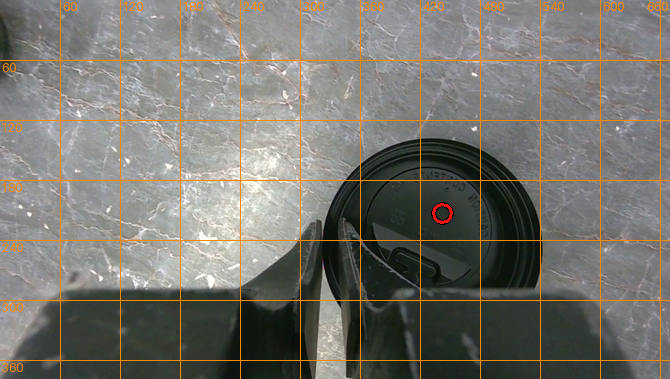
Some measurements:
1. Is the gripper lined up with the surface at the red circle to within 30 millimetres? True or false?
false
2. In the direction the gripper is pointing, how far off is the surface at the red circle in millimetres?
6
